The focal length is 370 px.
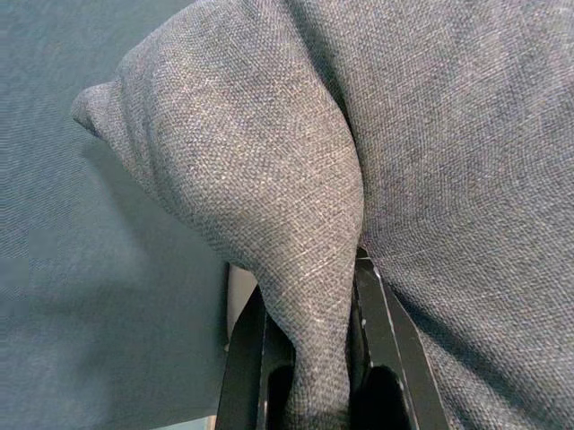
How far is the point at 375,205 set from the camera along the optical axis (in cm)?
9.3

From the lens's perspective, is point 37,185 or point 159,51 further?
point 37,185

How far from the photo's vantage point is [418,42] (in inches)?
3.43

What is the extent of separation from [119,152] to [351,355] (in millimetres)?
93

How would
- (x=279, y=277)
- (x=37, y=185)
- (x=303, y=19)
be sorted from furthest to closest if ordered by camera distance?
(x=37, y=185), (x=303, y=19), (x=279, y=277)

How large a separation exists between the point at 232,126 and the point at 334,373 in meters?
0.052

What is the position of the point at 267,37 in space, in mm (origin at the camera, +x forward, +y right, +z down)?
(87, -5, -42)

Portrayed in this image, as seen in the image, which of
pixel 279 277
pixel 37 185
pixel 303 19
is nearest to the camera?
pixel 279 277

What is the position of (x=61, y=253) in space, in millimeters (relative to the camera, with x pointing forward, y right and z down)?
(208, -130, 22)

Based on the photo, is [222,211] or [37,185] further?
[37,185]

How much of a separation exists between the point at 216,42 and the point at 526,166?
8.0 centimetres

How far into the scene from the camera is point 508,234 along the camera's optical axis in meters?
0.082

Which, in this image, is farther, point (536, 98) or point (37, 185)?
point (37, 185)

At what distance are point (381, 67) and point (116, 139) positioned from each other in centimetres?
8.5

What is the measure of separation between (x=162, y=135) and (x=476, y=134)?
0.073 meters

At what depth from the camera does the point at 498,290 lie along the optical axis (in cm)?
8.0

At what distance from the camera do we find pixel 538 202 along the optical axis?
0.082 meters

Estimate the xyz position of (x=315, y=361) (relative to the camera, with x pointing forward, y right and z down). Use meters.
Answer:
(0.063, 0.004, 0.026)

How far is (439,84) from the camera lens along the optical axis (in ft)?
0.285

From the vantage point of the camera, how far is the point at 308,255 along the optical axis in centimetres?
6.7

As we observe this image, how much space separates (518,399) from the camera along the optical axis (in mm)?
73

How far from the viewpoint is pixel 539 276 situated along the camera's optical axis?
78 mm

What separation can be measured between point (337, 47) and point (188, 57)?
0.121 ft
